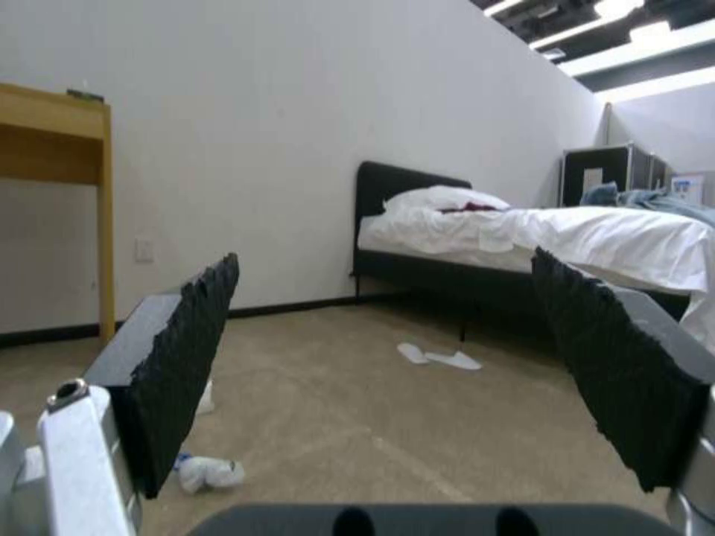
**Find the depth of the spot at pixel 337,409. Roughly is fine.**
1.3 metres

**Tell me the distance between the camera and the spot at pixel 492,361. Roughly is fine.**
1.8 metres

**How long would a straight line from the spot at pixel 531,380 to the spot at pixel 447,249 be? Roughly is fine.**
0.8 metres

**i need the depth for the spot at pixel 227,68
Roughly is fine.**
2.2 metres

**The spot at pixel 107,65 or the spot at pixel 538,74: which one is nearer the camera?**
the spot at pixel 107,65

**Compute the depth of the spot at pixel 531,380 in camera coordinates. Roughly is fine.**
1.6 metres

**how far away is the spot at pixel 447,249 from the camera in this shot
Roughly is fine.**
2.1 metres

